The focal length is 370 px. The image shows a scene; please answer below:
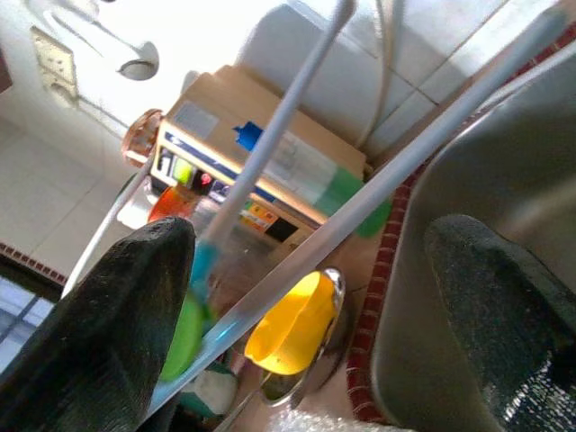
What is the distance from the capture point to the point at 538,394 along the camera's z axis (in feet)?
0.199

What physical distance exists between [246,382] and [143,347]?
56.5cm

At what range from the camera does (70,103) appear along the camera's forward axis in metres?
0.813

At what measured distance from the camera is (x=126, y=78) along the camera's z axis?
692 mm

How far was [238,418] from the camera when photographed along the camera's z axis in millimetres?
516

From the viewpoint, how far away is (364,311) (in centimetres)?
36.3

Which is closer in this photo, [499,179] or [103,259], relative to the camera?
[103,259]

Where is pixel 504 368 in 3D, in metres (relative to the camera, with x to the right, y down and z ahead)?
(0.042, 0.030, 0.068)

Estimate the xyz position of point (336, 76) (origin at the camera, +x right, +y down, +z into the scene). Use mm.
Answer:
(69, -190, 512)

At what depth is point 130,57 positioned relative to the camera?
0.640 m

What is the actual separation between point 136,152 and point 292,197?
0.317 metres

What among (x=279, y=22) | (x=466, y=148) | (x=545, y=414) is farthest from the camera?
(x=279, y=22)

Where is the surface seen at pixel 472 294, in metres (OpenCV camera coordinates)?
(0.041, 0.019, 0.079)

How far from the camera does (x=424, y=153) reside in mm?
130

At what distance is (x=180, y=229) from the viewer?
0.295ft

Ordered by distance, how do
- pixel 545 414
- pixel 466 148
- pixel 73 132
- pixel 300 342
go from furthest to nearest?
pixel 73 132
pixel 466 148
pixel 300 342
pixel 545 414

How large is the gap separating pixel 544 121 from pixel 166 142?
0.427 m

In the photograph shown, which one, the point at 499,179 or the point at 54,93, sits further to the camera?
the point at 54,93

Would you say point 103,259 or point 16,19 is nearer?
point 103,259

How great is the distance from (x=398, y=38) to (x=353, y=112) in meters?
0.129

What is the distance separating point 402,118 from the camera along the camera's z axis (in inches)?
20.43

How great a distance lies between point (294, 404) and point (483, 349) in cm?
32.1

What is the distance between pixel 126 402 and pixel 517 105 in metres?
0.409
